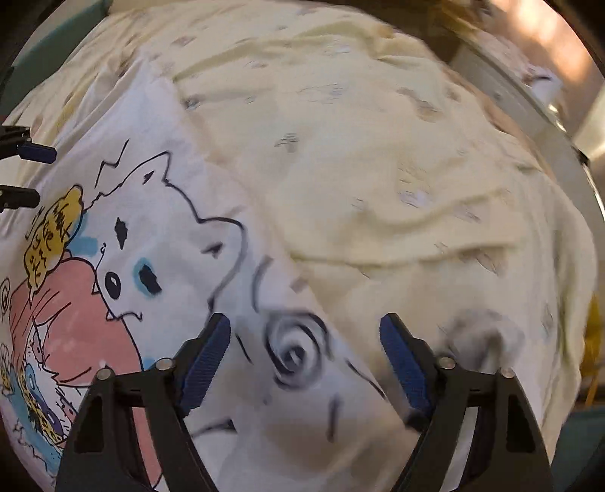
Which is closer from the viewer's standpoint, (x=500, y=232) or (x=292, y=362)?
(x=292, y=362)

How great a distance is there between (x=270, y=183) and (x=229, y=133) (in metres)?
0.06

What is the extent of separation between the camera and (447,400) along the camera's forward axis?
0.05 meters

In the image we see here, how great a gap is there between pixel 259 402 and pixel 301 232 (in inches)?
3.86

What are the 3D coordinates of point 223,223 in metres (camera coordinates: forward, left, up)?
(0.127, 0.045, 0.018)

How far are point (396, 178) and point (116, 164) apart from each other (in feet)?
0.74

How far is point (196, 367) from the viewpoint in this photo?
0.07m

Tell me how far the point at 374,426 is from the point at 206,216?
154 mm

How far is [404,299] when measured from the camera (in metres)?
0.13

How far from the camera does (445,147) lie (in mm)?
179

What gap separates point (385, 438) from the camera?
9.3 centimetres

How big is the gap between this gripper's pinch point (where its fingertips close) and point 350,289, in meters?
0.03

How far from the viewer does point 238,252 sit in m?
0.12

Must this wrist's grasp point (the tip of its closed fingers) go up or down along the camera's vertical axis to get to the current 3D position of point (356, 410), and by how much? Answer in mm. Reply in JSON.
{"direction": "down", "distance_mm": 45}

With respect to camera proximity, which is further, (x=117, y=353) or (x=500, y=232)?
(x=500, y=232)

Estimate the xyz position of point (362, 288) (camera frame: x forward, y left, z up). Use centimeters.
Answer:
(13.1, -3.4, -1.9)

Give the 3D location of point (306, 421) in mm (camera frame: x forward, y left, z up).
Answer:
(98, -2, -85)

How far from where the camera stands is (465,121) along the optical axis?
0.20 metres

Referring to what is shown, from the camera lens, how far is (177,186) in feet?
0.44

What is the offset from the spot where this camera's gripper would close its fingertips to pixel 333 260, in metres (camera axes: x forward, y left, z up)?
(0.005, -0.017, 0.034)

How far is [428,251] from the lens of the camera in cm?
14.6

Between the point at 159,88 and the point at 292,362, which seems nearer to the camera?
the point at 292,362

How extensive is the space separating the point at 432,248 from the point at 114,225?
225 mm

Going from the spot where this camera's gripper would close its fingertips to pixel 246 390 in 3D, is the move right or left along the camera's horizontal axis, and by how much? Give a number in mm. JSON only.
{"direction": "left", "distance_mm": 30}

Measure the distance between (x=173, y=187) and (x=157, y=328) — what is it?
90mm
